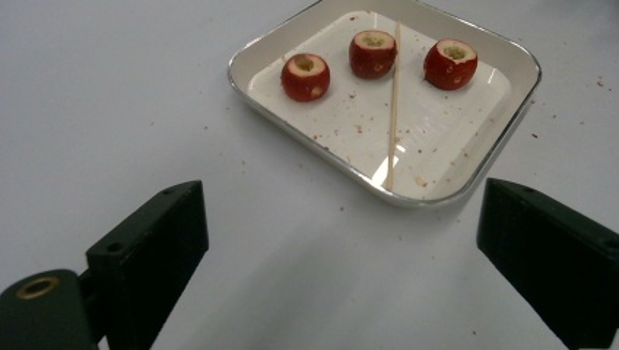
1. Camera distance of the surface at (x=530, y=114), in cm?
19.4 cm
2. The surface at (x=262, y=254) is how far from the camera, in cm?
14.4 cm
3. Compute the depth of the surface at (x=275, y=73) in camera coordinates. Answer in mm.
206 mm
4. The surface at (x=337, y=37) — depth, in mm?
229 mm
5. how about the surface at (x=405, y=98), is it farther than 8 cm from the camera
Yep
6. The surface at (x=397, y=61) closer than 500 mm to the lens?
Yep
